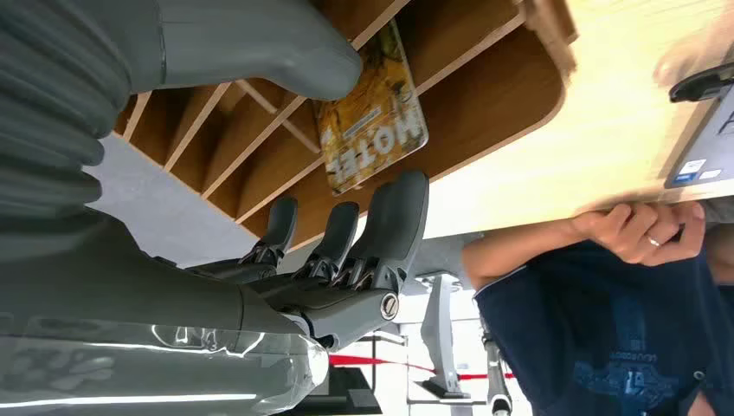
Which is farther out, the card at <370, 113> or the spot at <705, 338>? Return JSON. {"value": "spot at <705, 338>"}
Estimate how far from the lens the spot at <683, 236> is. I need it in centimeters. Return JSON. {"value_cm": 42.6}
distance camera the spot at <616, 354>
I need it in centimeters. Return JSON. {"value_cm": 54.1}
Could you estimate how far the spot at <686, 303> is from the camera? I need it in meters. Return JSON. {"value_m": 0.550}
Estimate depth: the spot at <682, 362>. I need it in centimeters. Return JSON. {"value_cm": 52.2}
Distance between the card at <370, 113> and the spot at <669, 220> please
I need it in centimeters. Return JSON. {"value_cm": 45.3}
